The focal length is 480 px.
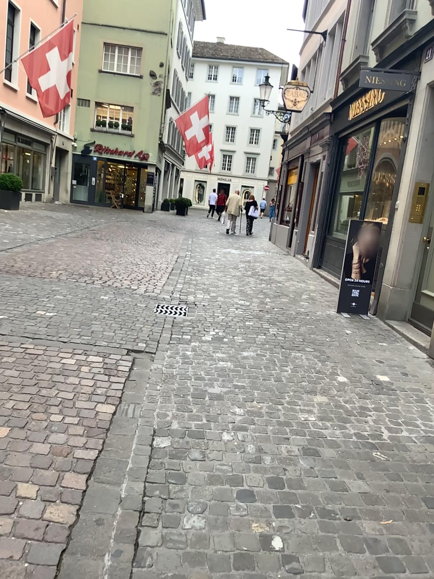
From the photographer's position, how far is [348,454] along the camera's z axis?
8.83 ft

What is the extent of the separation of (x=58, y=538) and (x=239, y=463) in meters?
0.99

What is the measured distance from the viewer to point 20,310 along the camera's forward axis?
450cm

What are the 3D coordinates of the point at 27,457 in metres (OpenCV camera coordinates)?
(-0.90, 0.83, 2.29)

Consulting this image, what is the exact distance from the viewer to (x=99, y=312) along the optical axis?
487cm

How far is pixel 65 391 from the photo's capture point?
305 centimetres

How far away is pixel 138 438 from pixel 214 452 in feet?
1.40

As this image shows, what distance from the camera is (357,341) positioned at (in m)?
4.82

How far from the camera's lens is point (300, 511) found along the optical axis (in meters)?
2.14

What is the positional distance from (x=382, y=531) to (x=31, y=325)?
3.20 metres

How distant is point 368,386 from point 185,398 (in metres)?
1.48

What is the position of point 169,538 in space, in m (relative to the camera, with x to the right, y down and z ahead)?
(-0.18, 1.01, 1.90)

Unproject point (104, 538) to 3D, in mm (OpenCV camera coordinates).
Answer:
(-433, 984, 1856)

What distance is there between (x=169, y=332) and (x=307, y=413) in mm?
1811

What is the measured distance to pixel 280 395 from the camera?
3408mm

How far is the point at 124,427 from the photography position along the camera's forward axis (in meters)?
2.73

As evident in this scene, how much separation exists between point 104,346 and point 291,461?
6.54ft

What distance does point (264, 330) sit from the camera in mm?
4922
